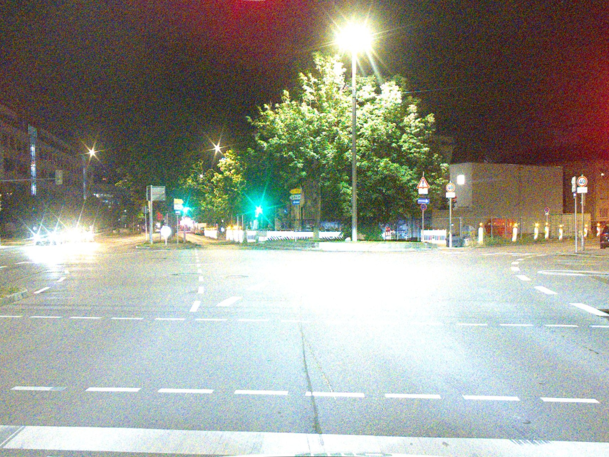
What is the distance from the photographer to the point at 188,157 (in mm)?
61996

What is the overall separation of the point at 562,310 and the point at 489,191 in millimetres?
66384

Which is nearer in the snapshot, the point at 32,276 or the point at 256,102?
the point at 32,276

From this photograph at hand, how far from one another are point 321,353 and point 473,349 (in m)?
1.89

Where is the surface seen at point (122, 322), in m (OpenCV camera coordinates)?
(-2.90, 1.42, 9.82)

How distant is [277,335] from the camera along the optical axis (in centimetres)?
861

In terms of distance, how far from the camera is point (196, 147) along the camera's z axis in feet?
197

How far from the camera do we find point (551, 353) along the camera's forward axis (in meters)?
7.44

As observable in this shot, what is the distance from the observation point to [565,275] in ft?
57.0

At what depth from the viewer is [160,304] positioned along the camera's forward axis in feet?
39.3

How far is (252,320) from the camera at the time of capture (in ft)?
32.6

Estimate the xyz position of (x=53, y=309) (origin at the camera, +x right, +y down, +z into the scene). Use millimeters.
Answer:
(-4601, 1406, 11335)

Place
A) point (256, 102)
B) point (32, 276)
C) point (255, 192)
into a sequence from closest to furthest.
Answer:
point (32, 276), point (256, 102), point (255, 192)

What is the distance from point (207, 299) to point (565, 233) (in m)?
62.7

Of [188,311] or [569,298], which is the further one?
[569,298]

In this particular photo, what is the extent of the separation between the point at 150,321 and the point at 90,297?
4.05 meters

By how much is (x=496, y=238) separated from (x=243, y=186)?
2680 centimetres

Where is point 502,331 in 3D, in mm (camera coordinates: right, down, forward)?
(2911, 1445, 9021)

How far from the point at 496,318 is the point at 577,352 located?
2.76 m

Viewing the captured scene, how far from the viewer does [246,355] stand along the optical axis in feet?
24.3

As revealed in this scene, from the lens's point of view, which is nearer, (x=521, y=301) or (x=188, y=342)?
(x=188, y=342)

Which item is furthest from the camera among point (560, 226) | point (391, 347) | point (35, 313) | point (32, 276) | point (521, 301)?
point (560, 226)

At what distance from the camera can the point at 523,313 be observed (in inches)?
424
